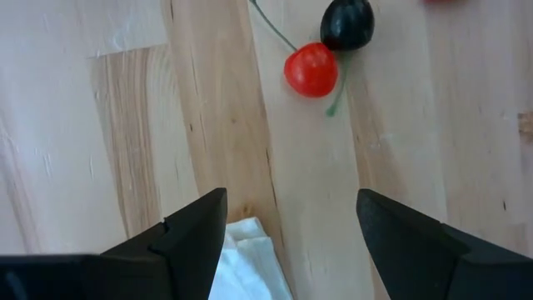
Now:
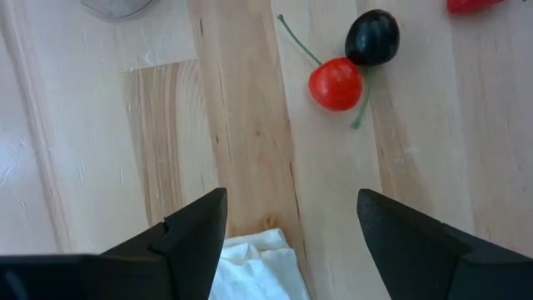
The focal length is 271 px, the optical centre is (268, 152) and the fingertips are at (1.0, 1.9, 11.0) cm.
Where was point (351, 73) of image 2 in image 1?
[326, 59]
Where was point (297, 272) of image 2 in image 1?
[274, 260]
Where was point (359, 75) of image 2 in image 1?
[334, 60]
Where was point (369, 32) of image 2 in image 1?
[344, 16]
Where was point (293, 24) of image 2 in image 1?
[267, 8]
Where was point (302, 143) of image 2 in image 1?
[278, 131]
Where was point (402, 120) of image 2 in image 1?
[378, 106]
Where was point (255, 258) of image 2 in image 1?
[231, 248]
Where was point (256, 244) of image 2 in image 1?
[232, 233]
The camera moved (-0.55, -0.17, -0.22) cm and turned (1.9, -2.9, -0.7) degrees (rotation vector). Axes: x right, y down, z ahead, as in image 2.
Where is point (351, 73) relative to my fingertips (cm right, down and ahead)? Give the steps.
Match in image 1: (326, 59)
Lens distortion: small
Without the rotation = (326, 59) rotated by (-1.9, 2.9, 0.7) degrees = (341, 69)
Shift in x = 341 - 351 = -10 px
Pixels from centre = 341 - 268 = 73 px
Depth = (focal length * move right - pixels from centre * move ahead) / shift = (271 * (-0.55) - 73 * (-0.22)) / (-10) = (-149.05 - (-16.06)) / (-10) = -132.99 / (-10) = 13.3 cm
Right of the camera = (x - centre x) * depth / focal length = (351 - 268) * 13.3 / 271 = 4.1 cm
Down from the camera = (y - centre y) * depth / focal length = (73 - 152) * 13.3 / 271 = -3.9 cm
Offset = (right, down, depth) - fingertips = (4.1, -3.9, 13.3) - (1.0, 1.9, 11.0) = (3.1, -5.8, 2.3) cm
Would the fingertips close on that exact spot? no
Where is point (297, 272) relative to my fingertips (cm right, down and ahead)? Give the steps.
Match in image 1: (274, 260)
Lens distortion: small
Without the rotation = (274, 260) rotated by (-1.9, 2.9, 0.7) degrees = (287, 271)
Shift in x = 287 - 297 = -10 px
Pixels from centre = 287 - 268 = 19 px
Depth = (focal length * move right - pixels from centre * move ahead) / shift = (271 * (-0.55) - 19 * (-0.22)) / (-10) = (-149.05 - (-4.18)) / (-10) = -144.87 / (-10) = 14.5 cm
Right of the camera = (x - centre x) * depth / focal length = (297 - 268) * 14.5 / 271 = 1.6 cm
Down from the camera = (y - centre y) * depth / focal length = (272 - 152) * 14.5 / 271 = 6.4 cm
Offset = (right, down, depth) - fingertips = (1.6, 6.4, 14.5) - (1.0, 1.9, 11.0) = (0.6, 4.5, 3.5) cm
Would the fingertips close on that exact spot? no
